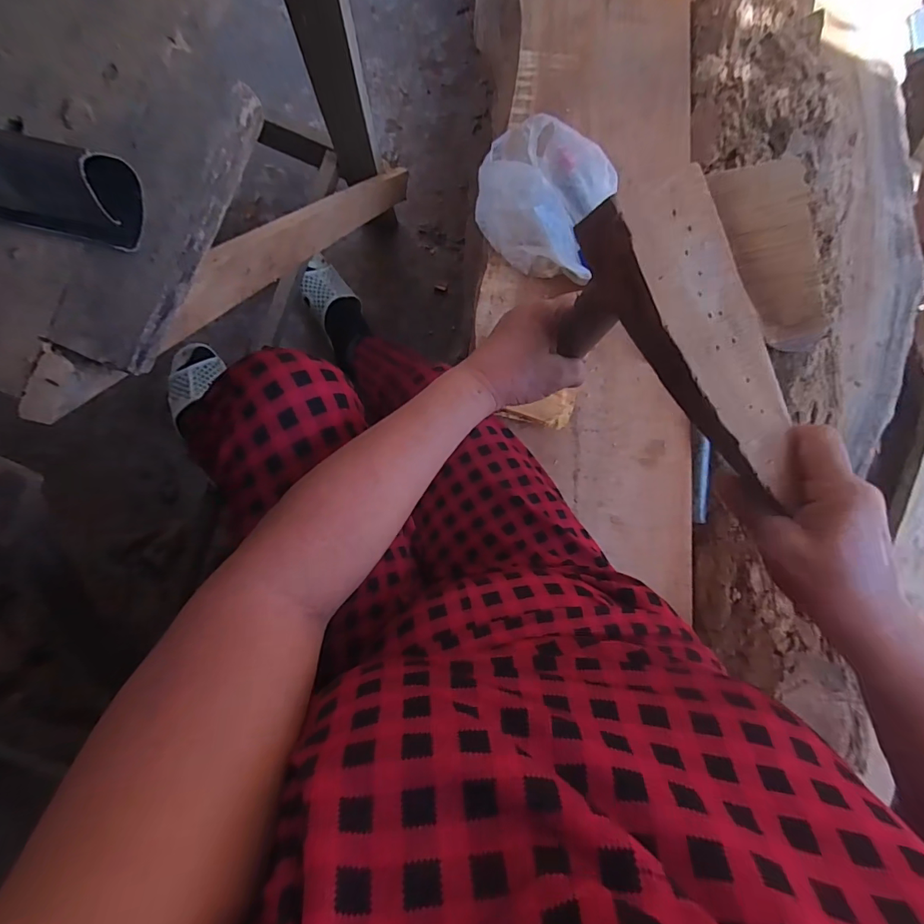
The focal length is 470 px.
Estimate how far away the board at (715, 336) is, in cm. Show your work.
Edge pixels: (659, 180), (785, 508)
Actual size ~ 20.1 cm
Apparent size = sqrt((785 - 659)**2 + (508 - 180)**2) = 351 px
Distance from the camera = focal length * actual size / apparent size = 470 * 20.1 / 351 = 26.9 cm
